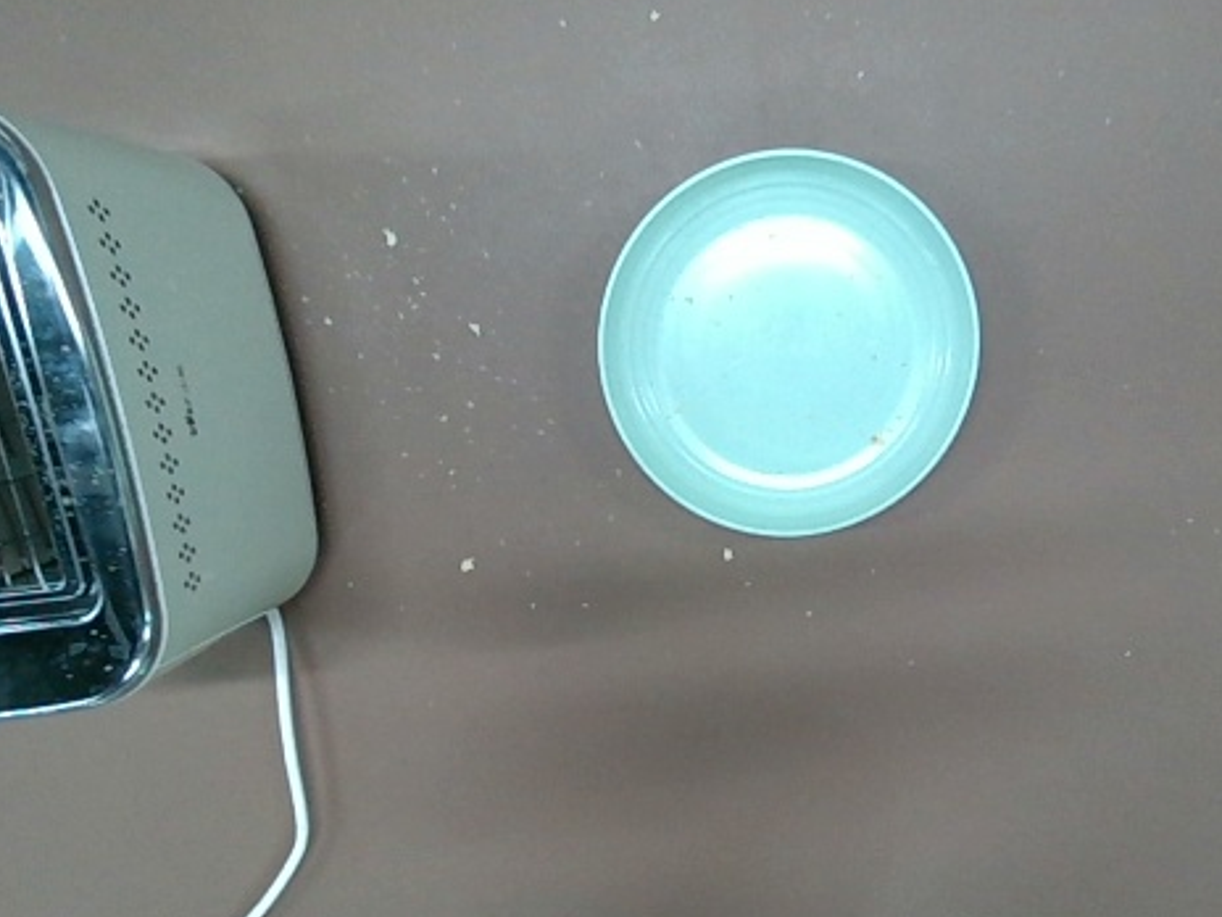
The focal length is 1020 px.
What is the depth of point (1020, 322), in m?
0.55
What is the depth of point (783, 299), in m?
0.54
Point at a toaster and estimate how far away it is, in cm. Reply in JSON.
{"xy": [69, 322], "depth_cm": 39.1}
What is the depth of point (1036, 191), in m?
0.53
